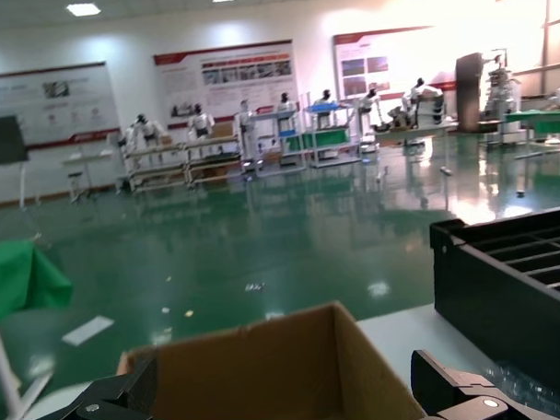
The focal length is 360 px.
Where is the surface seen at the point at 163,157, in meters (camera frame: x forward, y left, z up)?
(6.583, 2.138, 0.955)

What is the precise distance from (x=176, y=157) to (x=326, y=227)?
3943mm

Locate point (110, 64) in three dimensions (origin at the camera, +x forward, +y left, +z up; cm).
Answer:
(654.8, 311.7, 269.4)

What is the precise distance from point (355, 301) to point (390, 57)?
6579 mm

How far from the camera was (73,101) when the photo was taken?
6.428 meters

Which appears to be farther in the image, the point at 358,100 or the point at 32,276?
the point at 358,100

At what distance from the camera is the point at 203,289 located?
2.700 meters

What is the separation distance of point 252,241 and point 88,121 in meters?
4.856

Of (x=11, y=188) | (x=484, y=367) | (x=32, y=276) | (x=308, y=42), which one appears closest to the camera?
(x=484, y=367)

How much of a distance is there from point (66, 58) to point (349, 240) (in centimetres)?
615.1

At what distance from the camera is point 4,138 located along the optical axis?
594.1 centimetres

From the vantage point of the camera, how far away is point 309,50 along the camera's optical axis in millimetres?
7339

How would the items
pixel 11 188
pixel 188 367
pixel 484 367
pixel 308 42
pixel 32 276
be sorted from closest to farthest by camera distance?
pixel 188 367 < pixel 484 367 < pixel 32 276 < pixel 11 188 < pixel 308 42

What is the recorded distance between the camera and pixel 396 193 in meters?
4.508

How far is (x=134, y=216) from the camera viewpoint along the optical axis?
4900 millimetres

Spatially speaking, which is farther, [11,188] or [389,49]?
[389,49]

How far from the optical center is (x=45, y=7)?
18.469 feet

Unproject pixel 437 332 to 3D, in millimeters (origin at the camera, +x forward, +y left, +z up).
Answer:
(594, -257, -200)

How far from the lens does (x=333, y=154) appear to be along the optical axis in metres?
7.114

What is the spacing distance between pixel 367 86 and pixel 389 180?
3148mm

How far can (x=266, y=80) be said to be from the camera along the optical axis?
7309 mm

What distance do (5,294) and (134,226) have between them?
3242 millimetres
